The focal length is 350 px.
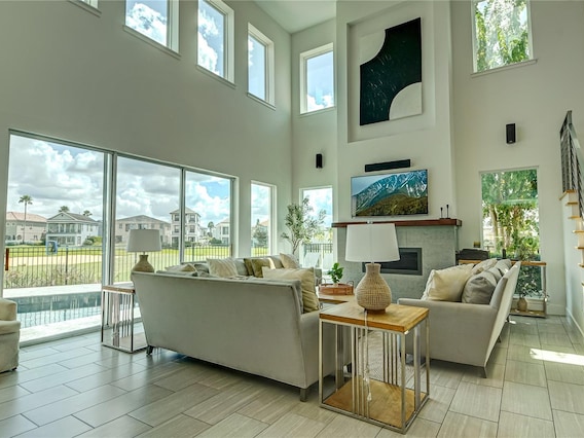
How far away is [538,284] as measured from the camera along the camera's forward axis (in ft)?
17.9

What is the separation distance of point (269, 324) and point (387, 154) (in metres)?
4.86

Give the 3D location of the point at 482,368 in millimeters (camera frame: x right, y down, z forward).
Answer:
(1574, 1234, 2900)

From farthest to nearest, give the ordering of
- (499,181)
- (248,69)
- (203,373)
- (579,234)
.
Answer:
(248,69) → (499,181) → (579,234) → (203,373)

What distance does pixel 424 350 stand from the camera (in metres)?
3.17

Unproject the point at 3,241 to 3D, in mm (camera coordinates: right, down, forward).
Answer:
(-2970, 228, 3621)

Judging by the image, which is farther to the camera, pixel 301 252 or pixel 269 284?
pixel 301 252

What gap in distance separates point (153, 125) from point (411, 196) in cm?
437

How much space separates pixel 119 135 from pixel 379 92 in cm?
468

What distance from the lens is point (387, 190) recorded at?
6469mm

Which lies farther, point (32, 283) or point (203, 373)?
point (32, 283)

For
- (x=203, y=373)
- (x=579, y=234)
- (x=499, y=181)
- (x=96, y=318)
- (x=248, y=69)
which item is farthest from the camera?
(x=248, y=69)

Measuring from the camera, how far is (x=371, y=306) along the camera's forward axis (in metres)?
2.39

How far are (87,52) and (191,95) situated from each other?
5.49ft

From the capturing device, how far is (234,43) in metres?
6.64

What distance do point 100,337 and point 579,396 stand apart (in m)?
4.58

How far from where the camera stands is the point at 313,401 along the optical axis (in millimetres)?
2457

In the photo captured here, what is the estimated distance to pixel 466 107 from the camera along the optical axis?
6.12 metres

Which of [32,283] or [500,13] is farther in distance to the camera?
[500,13]

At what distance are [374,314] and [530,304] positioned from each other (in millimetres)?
4419

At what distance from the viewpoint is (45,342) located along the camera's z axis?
12.7ft

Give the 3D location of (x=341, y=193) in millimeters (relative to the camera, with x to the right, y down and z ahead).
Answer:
(989, -500, 6969)

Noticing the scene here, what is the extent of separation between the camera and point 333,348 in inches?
104
